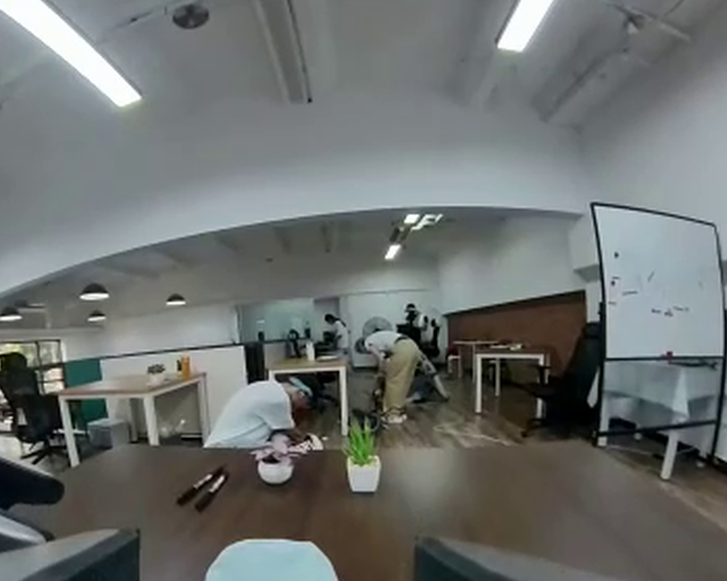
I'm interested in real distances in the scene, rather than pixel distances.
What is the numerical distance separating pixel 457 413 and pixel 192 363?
2.976 meters

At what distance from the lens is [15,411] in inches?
59.19

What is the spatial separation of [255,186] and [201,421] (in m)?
2.333

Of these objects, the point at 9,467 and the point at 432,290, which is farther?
the point at 432,290

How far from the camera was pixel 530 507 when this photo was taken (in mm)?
389

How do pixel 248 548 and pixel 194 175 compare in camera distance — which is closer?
pixel 248 548

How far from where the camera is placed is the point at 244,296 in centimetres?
512.8

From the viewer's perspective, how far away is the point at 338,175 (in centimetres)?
300.4

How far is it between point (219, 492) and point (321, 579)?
31.6cm

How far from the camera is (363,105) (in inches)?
123.71

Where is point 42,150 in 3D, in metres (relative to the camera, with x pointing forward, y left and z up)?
(2.469, 3.379, 1.928)

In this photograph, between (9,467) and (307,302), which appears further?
(307,302)

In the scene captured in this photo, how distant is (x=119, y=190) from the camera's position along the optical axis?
2.820 metres

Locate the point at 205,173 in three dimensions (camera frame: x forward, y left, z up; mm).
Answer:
(2917, 1477, 1235)

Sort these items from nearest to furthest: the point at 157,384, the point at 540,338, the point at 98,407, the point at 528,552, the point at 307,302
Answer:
1. the point at 528,552
2. the point at 157,384
3. the point at 98,407
4. the point at 540,338
5. the point at 307,302

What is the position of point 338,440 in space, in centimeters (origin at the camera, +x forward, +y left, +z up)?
(261.8, 18.0, -132.9)

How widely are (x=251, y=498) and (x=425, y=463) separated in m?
0.345

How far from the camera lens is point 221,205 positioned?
2.881 meters

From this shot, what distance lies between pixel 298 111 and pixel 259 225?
4.065 ft

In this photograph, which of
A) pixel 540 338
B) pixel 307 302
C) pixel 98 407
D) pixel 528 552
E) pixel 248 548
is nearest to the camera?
pixel 248 548

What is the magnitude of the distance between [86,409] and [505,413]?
15.349ft

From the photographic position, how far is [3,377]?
4.893 ft

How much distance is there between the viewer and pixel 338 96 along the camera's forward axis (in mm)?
3136
